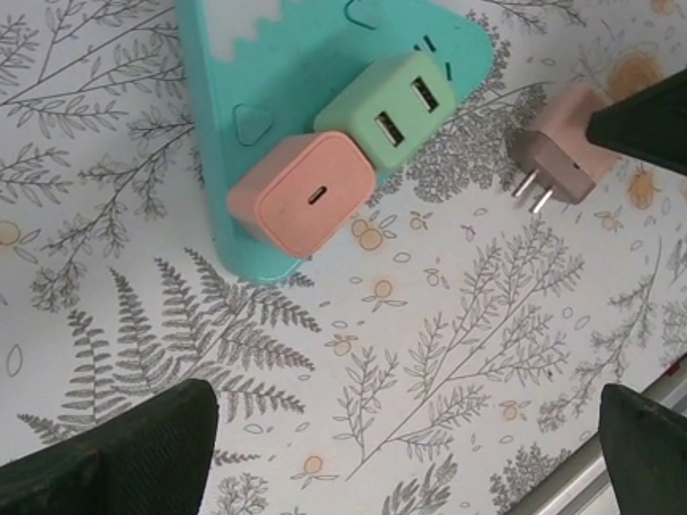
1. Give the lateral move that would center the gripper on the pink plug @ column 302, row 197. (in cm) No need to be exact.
Left 3 cm
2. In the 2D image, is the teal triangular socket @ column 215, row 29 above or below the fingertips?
Above
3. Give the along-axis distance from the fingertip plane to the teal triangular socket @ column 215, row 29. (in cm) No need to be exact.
14 cm
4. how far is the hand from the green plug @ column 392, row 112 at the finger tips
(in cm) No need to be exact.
11 cm
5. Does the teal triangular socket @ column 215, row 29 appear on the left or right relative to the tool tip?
Left
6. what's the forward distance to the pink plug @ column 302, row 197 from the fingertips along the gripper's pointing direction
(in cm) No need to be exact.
8 cm
